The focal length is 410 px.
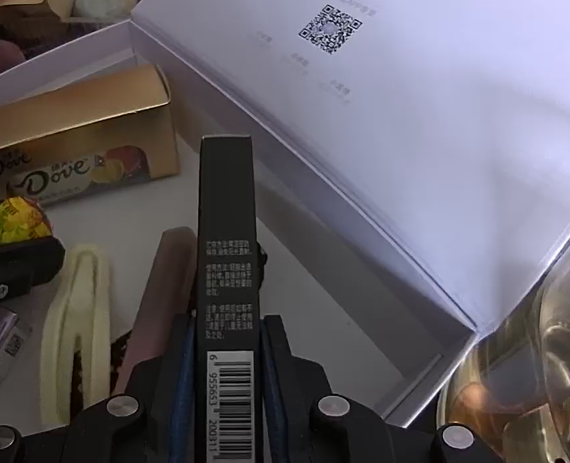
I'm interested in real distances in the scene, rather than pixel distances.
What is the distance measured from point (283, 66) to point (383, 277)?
0.086m

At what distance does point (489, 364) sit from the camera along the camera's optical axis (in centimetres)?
11.6

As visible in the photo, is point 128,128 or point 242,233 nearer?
point 242,233

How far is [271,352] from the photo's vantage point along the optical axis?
4.12 inches

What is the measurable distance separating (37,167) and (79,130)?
28 millimetres

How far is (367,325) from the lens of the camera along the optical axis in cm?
16.1

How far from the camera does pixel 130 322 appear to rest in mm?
154

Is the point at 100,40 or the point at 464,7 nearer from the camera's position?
the point at 464,7

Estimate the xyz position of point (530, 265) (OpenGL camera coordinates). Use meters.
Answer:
(0.074, -0.011, -0.107)

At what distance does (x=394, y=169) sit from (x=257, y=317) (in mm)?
62

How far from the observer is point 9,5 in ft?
0.609

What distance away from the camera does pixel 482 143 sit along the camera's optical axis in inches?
4.64

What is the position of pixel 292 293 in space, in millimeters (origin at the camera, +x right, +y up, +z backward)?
(4, -26, -171)

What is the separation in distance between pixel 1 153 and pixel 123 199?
64mm

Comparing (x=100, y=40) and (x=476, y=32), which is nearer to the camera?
(x=476, y=32)

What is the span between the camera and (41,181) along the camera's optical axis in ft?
0.536

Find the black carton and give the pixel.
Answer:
(227, 269)

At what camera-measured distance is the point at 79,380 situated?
11.2cm
